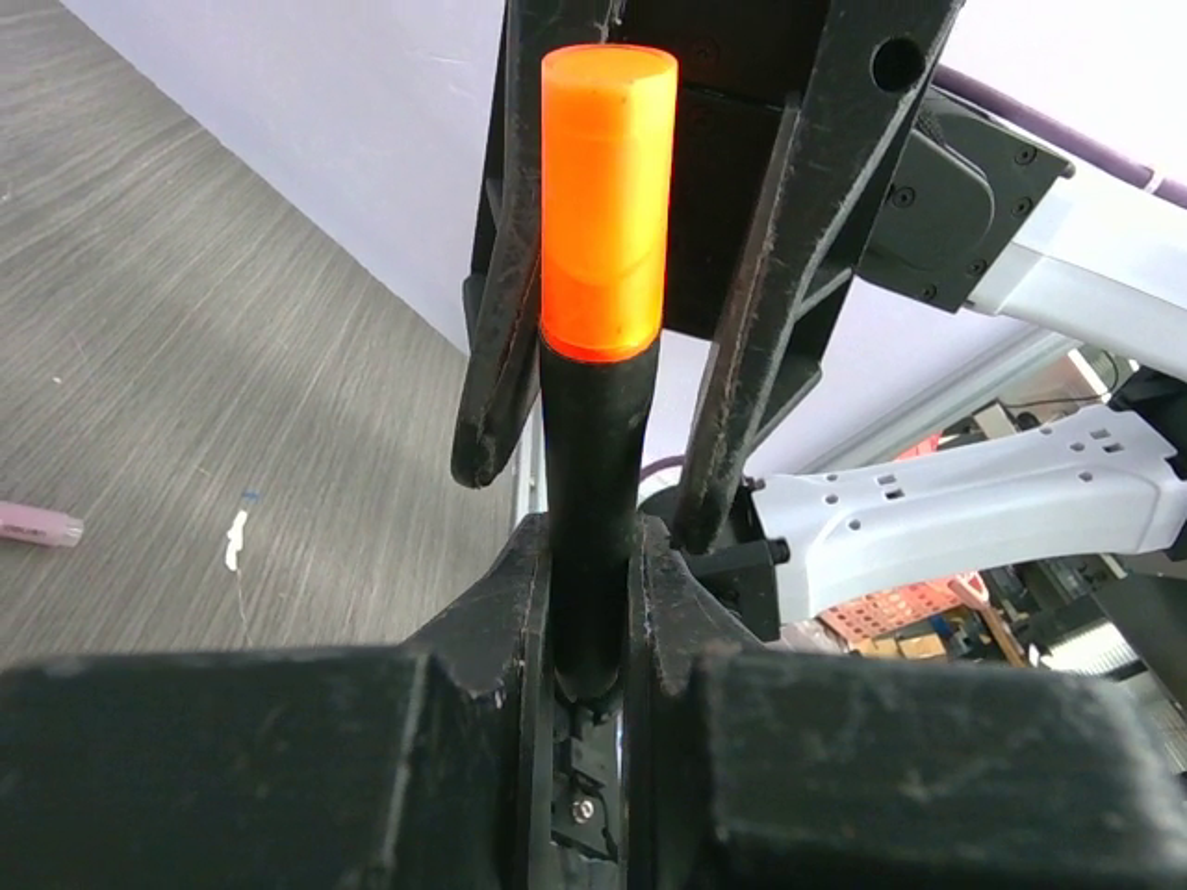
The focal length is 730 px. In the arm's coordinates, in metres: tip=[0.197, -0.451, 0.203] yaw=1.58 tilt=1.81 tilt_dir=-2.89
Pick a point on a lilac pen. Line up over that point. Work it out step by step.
Lilac pen: pixel (23, 523)
Where the gripper would land: (142, 869)
Gap right in the picture ~ -0.091 m
Gap up in the picture ~ 0.071 m
Picture right, in the arm's axes = (cos(yaw), sin(yaw)) = (cos(1.58), sin(1.58)) = (-0.009, 1.000)
Picture up, in the arm's axes = (-sin(yaw), cos(yaw)) = (-1.000, -0.009)
Move = gap right * picture right + gap up * picture up = -0.091 * (-0.009, 1.000) + 0.071 * (-1.000, -0.009) = (-0.070, -0.092) m
New position = tip + move = (0.197, -0.451) + (-0.070, -0.092) = (0.127, -0.543) m
Distance to move = sqrt((-0.070)**2 + (-0.092)**2) = 0.116 m
Already lined up (within 0.02 m)? 0.116 >= 0.02, so no
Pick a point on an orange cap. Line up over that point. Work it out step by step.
Orange cap: pixel (607, 101)
Where the gripper would land: (142, 869)
Gap right in the picture ~ -0.058 m, ignoring height (the point only appears right of the landing spot because of the viewpoint)
Gap up in the picture ~ -0.047 m, ignoring height (the point only appears above the landing spot because of the viewpoint)
Picture right, in the arm's axes = (cos(yaw), sin(yaw)) = (cos(1.58), sin(1.58)) = (-0.009, 1.000)
Picture up, in the arm's axes = (-sin(yaw), cos(yaw)) = (-1.000, -0.009)
Move = gap right * picture right + gap up * picture up = -0.058 * (-0.009, 1.000) + (-0.047) * (-1.000, -0.009) = (0.048, -0.058) m
New position = tip + move = (0.197, -0.451) + (0.048, -0.058) = (0.245, -0.509) m
Distance to move = sqrt(0.048**2 + (-0.058)**2) = 0.075 m
Already lined up (within 0.02 m)? 0.075 >= 0.02, so no
